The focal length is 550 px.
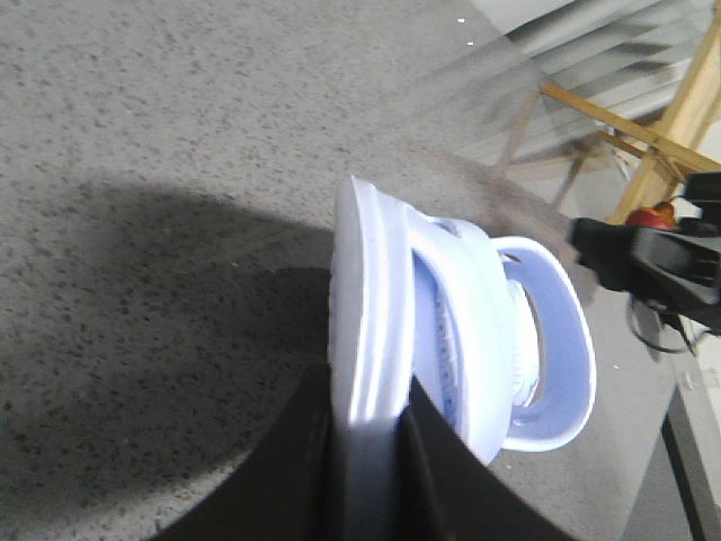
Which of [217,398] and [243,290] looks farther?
[243,290]

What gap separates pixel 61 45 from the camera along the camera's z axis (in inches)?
7.97

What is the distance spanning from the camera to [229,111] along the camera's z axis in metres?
0.268

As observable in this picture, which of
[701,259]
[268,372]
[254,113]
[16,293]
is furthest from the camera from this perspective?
[701,259]

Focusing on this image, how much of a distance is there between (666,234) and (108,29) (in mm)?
351

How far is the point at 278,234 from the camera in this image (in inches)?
10.78

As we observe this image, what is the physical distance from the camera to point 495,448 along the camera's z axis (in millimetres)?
159

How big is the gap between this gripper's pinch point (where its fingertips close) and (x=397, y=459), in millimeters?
25

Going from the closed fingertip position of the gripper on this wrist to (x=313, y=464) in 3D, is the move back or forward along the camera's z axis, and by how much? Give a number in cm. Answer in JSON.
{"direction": "back", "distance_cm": 3.9}

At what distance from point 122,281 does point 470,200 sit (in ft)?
1.218

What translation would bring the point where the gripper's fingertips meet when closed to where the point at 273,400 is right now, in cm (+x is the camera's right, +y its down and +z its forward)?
(-3.8, 3.3, 12.5)

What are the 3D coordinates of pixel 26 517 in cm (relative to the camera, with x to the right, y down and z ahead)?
(-9.2, 7.4, 15.4)

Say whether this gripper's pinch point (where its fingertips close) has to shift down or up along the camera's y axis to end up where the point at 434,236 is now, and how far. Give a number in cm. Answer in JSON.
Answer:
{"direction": "up", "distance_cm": 3.6}

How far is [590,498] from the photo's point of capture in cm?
56.4

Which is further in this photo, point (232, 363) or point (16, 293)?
point (232, 363)

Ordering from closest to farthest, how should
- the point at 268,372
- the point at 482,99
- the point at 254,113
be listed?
the point at 268,372 → the point at 254,113 → the point at 482,99

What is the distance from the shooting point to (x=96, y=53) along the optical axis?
21.4 cm

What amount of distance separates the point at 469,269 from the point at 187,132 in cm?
14.9

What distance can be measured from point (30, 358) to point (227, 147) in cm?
12.8

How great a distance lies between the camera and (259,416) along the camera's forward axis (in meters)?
0.233

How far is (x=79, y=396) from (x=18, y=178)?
71 millimetres

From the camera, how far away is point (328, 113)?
0.343 m

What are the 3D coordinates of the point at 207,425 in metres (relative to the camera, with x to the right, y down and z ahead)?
(-0.058, 0.067, 0.211)

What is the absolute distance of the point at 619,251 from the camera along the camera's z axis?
418mm

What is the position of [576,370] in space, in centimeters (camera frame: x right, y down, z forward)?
(10.2, 5.8, 26.6)

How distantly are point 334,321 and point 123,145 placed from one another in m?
0.140

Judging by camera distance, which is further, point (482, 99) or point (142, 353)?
point (482, 99)
